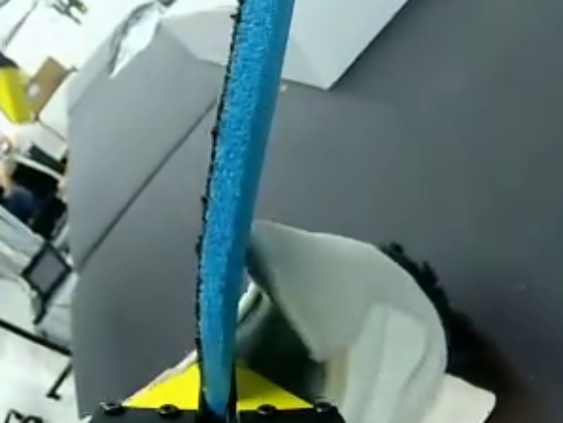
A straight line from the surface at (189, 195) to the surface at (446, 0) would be 33 cm long.
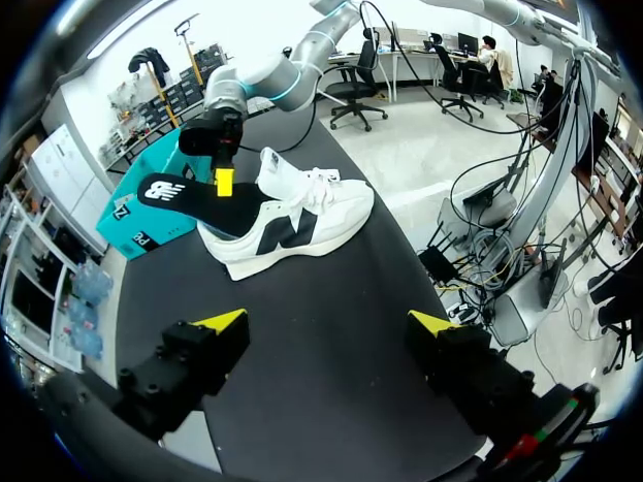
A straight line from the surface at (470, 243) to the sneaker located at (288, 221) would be 94 cm long.
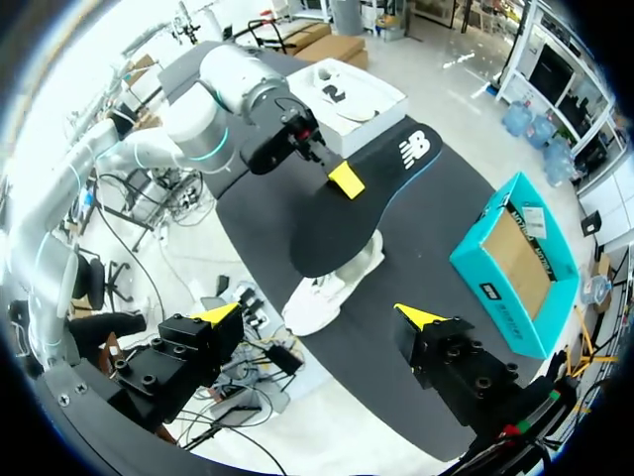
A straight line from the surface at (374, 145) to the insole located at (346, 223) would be 44 cm long.
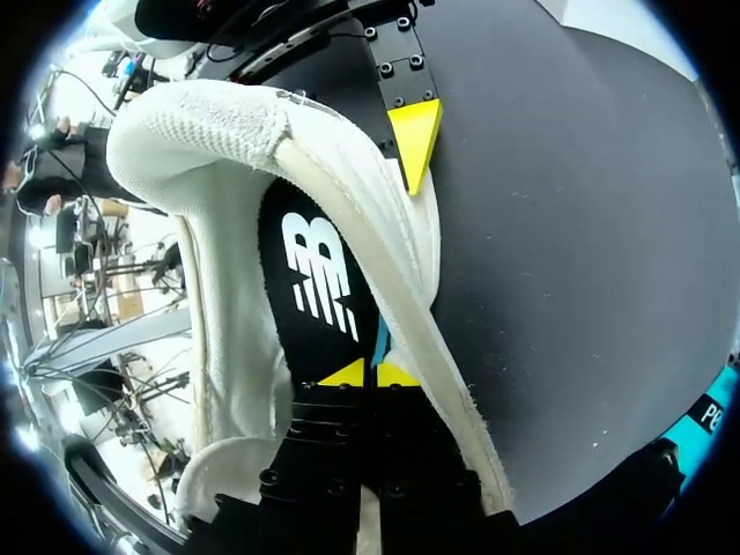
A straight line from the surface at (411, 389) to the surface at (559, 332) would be 9 cm long.
